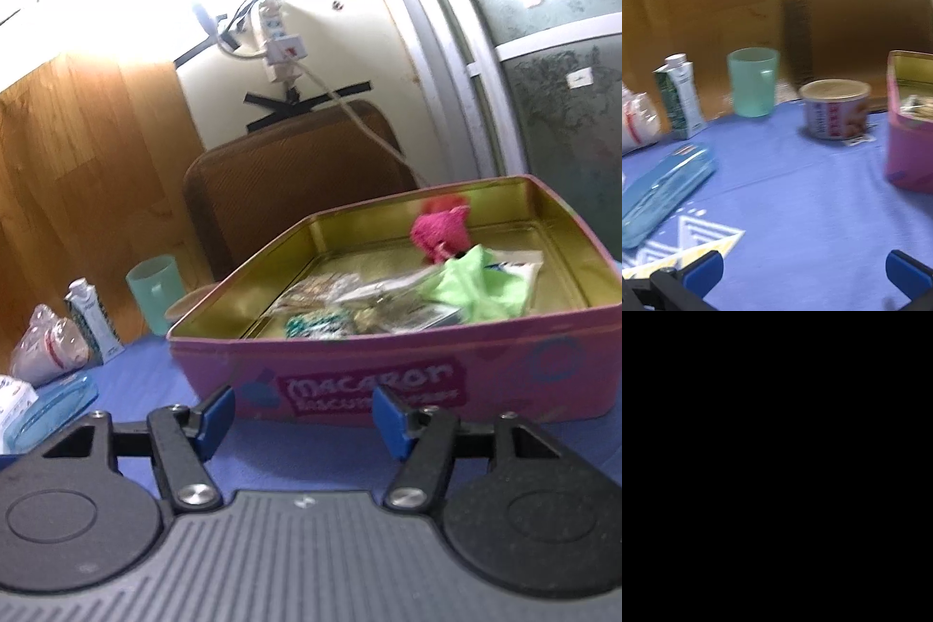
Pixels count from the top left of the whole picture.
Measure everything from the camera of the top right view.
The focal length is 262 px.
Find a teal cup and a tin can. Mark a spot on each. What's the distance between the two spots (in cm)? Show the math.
Teal cup: pixel (752, 81), depth ~ 36.1 cm
Tin can: pixel (836, 109), depth ~ 28.6 cm
Offset in the image plane ~ 13.7 cm
Depth offset = 36.1 - 28.6 = 7.5 cm
Distance = sqrt(offset in the image plane**2 + depth offset**2) = sqrt(13.7**2 + 7.5**2) = 15.6 cm
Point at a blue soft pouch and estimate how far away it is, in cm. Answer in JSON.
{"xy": [661, 192], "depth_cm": 22.2}
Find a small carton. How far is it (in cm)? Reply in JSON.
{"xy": [679, 99], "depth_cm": 34.1}
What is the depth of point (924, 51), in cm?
51.1
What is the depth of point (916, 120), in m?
0.19
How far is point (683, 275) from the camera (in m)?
0.10
